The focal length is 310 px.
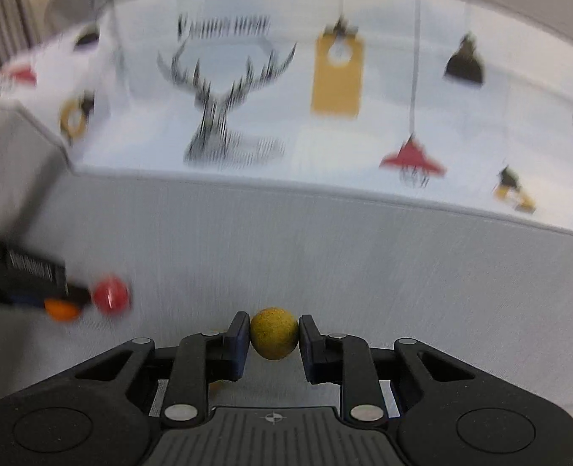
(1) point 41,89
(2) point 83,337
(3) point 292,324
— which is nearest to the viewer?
(3) point 292,324

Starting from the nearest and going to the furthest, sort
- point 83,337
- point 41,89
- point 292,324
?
point 292,324, point 83,337, point 41,89

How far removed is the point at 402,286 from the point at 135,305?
0.21 m

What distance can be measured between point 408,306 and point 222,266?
0.499ft

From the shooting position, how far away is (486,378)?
0.06m

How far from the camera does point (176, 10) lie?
0.33 meters

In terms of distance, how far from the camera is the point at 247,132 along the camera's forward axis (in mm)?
383

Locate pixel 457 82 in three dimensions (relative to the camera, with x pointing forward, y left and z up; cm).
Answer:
(32.5, -21.5, 19.1)

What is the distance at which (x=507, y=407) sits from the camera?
0.163 ft

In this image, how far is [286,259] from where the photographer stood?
0.856 ft

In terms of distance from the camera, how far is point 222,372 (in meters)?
0.09

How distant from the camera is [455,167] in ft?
1.11

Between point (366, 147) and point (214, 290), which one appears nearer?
point (214, 290)

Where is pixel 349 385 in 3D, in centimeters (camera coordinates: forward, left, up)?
(6.9, -1.5, -3.6)

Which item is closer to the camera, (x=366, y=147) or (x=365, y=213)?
(x=365, y=213)

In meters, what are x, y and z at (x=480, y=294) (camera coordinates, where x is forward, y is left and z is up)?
(0.228, -0.163, -0.050)

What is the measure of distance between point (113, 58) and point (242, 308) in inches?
16.42

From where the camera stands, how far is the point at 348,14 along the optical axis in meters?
0.32

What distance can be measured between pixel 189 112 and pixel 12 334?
34.7cm

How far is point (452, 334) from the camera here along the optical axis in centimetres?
20.7

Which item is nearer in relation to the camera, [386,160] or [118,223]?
[118,223]

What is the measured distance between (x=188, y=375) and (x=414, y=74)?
0.40 metres

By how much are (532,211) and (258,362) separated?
0.34 metres
